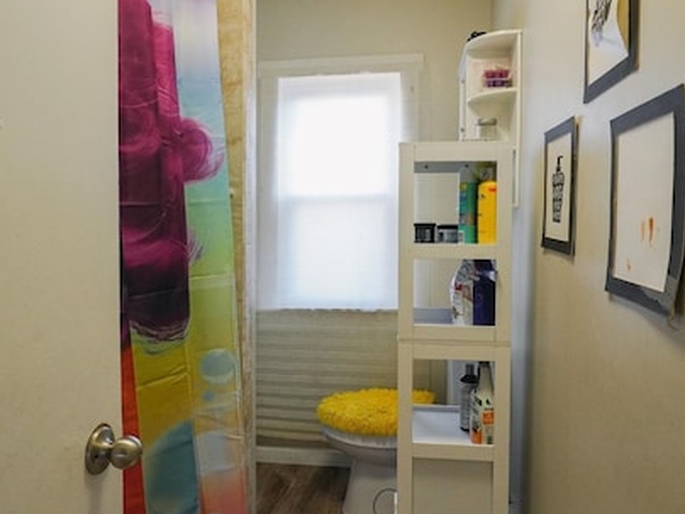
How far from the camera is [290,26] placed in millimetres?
2390

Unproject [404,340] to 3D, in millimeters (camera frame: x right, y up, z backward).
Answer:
(177, -235, -1266)

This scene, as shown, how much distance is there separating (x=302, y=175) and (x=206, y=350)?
141 cm

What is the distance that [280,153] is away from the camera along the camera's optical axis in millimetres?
2393

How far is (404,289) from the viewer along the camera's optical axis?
1266 millimetres

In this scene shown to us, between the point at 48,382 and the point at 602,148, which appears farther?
the point at 602,148

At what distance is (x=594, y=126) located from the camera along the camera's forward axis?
925 mm

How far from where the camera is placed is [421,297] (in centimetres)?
237

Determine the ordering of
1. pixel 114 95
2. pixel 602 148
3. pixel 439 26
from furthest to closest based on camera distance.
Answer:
1. pixel 439 26
2. pixel 602 148
3. pixel 114 95

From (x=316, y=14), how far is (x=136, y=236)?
6.37ft

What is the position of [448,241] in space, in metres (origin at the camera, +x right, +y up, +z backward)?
(0.32, 0.05, -1.32)

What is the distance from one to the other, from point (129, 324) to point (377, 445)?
1.27 metres

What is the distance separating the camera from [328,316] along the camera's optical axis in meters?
2.42

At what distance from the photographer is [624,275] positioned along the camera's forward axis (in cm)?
77

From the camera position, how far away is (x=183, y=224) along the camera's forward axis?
1075mm

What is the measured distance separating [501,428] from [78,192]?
1.17m

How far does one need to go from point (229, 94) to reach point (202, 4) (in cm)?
28

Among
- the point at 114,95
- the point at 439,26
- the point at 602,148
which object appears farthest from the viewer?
the point at 439,26

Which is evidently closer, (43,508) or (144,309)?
(43,508)

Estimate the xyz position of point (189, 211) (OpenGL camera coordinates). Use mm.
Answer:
(-402, 122, -1142)

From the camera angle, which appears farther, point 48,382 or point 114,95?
point 114,95

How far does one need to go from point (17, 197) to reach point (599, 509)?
1118 millimetres

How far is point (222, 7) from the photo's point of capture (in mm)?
1378
